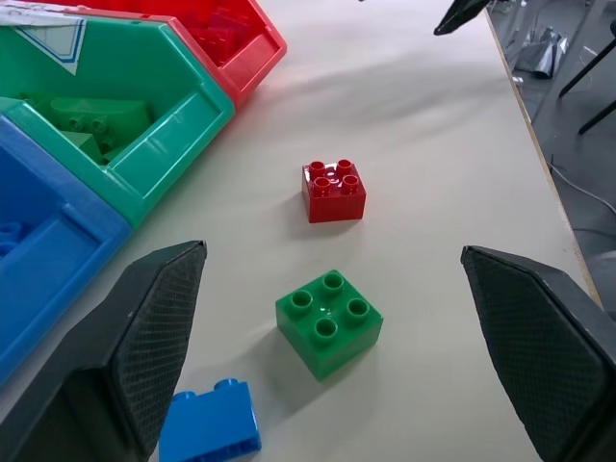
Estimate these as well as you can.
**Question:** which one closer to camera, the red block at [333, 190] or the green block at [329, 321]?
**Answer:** green block

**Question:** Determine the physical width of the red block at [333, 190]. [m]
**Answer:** 0.033

